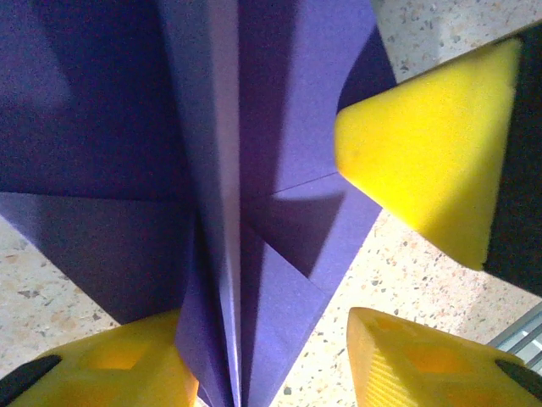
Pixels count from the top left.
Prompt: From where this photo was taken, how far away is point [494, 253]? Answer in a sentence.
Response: Measured from the camera, point [494, 253] is 5.2 cm away.

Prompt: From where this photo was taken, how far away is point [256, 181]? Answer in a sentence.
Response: Measured from the camera, point [256, 181] is 9.0 cm away.

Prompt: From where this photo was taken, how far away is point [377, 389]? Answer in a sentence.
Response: Measured from the camera, point [377, 389] is 6.8 cm away.

